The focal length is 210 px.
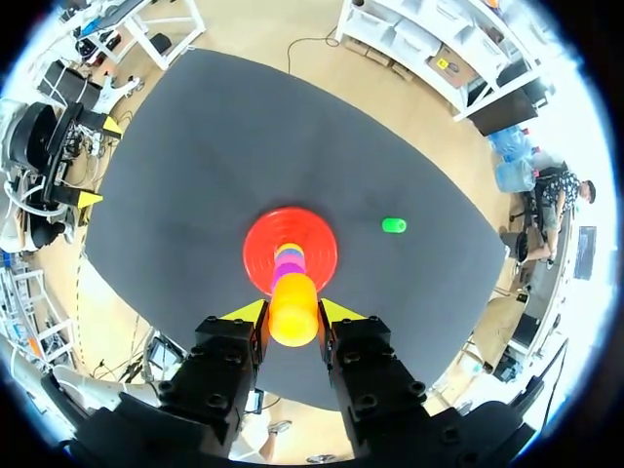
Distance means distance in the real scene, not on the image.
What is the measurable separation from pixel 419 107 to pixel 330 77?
65.8 centimetres

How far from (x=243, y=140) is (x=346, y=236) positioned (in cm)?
27.4

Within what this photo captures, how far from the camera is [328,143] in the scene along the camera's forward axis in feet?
1.235

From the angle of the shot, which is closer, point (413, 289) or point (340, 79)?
point (413, 289)

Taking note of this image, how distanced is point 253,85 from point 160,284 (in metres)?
0.485

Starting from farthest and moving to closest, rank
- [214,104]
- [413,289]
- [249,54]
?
[249,54], [413,289], [214,104]

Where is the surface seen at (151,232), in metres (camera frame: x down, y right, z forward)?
(0.011, -0.324, 0.367)

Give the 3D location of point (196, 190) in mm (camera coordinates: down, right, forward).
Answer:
(-73, -205, 369)

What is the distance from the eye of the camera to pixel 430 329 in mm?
405

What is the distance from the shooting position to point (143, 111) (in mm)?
349

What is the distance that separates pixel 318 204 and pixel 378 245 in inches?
5.73

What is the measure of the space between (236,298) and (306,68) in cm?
141.0

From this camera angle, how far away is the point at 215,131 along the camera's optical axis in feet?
1.197

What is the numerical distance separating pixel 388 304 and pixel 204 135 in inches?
20.89

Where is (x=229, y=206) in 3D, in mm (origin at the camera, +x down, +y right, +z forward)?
(-40, -132, 373)

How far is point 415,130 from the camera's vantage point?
110.2cm

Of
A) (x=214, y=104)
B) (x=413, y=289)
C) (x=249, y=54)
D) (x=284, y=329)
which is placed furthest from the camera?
(x=249, y=54)

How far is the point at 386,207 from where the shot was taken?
386 mm

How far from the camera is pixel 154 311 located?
37.4cm

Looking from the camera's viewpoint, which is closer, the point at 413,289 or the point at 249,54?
the point at 413,289

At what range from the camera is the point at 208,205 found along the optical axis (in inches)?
14.60

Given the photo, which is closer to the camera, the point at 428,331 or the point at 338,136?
the point at 338,136

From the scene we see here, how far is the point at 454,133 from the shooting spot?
1093mm
